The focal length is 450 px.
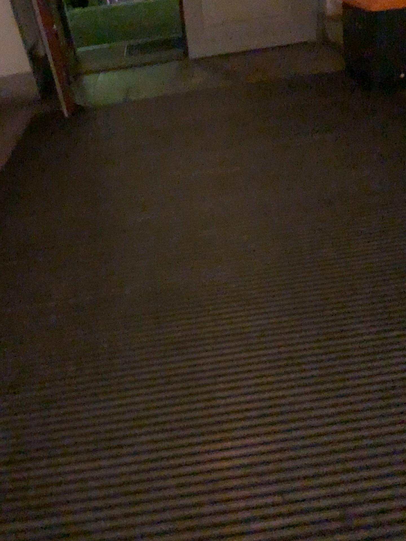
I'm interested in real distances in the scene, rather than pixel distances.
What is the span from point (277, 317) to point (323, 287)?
27 centimetres

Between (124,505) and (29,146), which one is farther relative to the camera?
(29,146)

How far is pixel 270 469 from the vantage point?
4.51 feet

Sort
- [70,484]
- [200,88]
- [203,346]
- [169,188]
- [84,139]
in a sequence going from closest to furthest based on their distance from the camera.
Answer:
[70,484], [203,346], [169,188], [84,139], [200,88]

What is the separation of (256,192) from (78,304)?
1.27 meters

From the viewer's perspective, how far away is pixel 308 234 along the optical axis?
233 centimetres

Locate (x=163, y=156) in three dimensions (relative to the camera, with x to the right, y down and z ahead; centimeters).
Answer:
(-29, -80, 335)

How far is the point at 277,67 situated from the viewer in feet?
15.7

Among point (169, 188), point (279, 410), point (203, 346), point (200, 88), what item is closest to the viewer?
point (279, 410)

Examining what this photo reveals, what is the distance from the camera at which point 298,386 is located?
5.25 ft

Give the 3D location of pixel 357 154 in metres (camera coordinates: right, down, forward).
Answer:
(1.03, -0.73, 2.99)

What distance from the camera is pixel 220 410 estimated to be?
61.5 inches

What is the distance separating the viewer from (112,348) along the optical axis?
6.08 ft

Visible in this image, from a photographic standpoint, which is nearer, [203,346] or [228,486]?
[228,486]

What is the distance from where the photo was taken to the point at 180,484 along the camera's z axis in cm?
137

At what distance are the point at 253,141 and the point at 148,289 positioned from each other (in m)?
1.73

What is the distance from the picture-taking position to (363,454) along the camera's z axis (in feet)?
4.53

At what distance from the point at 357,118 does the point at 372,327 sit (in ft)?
7.41

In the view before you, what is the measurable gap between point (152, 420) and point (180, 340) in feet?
1.24

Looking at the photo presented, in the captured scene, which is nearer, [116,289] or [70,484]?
[70,484]

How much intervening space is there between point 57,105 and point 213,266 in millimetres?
3388

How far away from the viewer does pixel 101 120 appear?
13.8 feet

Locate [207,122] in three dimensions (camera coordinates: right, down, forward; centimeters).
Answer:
(4, -119, 380)
